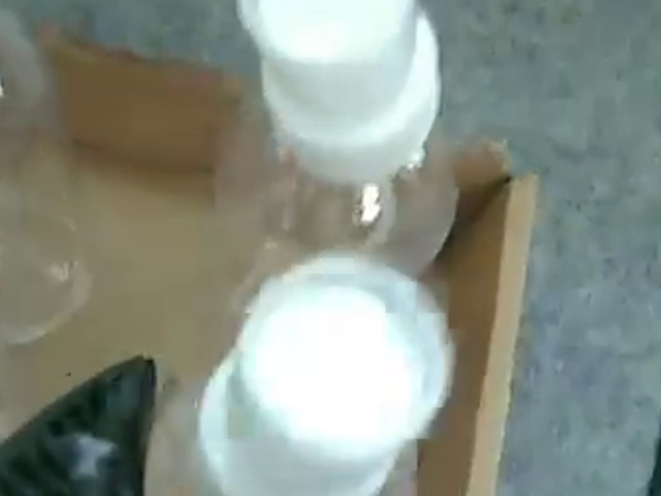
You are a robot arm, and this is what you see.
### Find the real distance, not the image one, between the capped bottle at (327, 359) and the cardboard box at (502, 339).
115 millimeters

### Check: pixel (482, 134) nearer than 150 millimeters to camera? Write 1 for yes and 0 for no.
0

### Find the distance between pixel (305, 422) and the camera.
79 millimeters

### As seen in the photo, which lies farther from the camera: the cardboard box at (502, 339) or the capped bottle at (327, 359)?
the cardboard box

